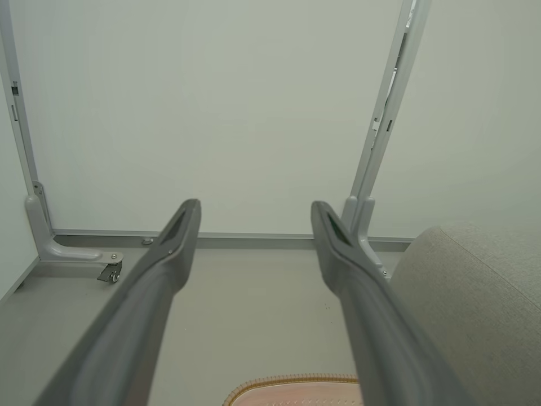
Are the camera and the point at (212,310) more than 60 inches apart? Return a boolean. False
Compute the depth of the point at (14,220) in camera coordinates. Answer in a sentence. It's roughly 22 inches from the lens.
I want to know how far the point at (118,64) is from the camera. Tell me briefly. Roughly 24 inches from the viewpoint.
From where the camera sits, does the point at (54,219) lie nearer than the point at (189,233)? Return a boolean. False
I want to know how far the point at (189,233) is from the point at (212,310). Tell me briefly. Close to 28 inches.
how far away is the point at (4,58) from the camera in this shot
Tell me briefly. Roughly 19 inches from the viewpoint.
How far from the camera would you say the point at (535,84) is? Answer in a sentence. I'd say 35 inches.
